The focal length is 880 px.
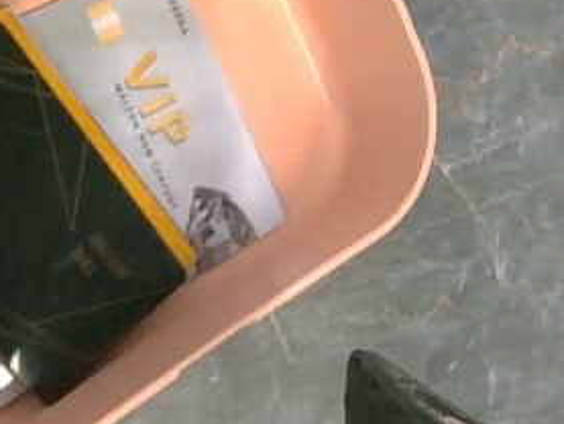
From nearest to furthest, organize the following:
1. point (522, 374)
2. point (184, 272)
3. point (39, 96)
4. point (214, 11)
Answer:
point (39, 96)
point (184, 272)
point (214, 11)
point (522, 374)

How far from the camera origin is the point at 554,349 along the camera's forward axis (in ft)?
1.13

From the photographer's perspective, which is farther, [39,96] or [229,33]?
[229,33]

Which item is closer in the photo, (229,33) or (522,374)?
(229,33)

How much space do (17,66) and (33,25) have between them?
0.02 meters

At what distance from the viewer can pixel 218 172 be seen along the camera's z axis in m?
0.26

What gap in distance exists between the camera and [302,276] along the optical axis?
0.23 metres

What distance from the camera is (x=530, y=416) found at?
1.104 ft

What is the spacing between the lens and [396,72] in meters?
0.26

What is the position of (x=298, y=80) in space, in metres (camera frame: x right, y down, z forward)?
(0.004, -0.040, 0.277)

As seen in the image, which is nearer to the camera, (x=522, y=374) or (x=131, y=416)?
(x=131, y=416)

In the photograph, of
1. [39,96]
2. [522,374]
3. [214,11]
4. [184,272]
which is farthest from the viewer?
[522,374]

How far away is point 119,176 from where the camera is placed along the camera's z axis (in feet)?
0.76

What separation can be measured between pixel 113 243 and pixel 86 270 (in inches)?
0.40

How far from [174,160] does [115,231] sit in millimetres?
31

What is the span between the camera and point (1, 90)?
0.21 m

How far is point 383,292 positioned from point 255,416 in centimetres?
6.2

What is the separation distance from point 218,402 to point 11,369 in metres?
0.07

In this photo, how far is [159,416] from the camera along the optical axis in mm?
254

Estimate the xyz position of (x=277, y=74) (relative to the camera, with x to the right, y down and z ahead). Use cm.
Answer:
(-0.2, -4.2, 27.3)

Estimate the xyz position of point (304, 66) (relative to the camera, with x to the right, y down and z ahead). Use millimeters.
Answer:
(6, -45, 278)

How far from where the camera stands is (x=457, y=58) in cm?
32.0

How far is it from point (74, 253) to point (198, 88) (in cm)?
6.3
